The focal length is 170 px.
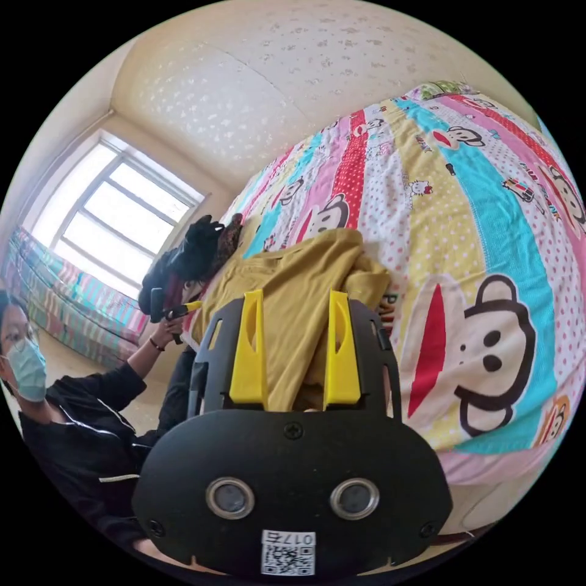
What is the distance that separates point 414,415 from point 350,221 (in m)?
0.370

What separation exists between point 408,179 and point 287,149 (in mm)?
1535

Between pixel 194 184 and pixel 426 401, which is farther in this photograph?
pixel 194 184

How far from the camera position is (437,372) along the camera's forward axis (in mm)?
129

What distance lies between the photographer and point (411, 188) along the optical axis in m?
0.265

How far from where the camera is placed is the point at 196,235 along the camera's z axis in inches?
26.71

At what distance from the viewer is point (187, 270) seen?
755mm

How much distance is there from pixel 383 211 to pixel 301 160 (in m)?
0.852

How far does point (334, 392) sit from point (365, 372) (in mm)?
17

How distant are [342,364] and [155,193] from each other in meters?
2.576

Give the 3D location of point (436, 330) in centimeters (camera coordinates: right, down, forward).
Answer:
(16.8, 3.8, 15.7)

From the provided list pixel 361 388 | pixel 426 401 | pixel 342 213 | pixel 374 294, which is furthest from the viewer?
pixel 342 213

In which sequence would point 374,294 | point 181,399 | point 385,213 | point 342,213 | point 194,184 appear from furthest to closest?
point 194,184
point 181,399
point 342,213
point 385,213
point 374,294

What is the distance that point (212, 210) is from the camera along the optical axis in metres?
1.800

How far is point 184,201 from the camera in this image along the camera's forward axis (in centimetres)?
172.0

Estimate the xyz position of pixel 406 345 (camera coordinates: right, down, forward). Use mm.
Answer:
(133, 56, 172)

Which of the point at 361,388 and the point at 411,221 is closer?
the point at 361,388

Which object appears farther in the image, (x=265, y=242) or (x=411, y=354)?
(x=265, y=242)

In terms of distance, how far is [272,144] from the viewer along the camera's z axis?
124.4 cm

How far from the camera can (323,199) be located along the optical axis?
47.4 centimetres

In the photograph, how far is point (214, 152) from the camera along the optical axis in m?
1.396

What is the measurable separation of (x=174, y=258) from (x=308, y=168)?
2.628 ft

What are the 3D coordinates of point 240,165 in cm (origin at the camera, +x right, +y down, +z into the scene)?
(-60.0, -149.9, 153.7)
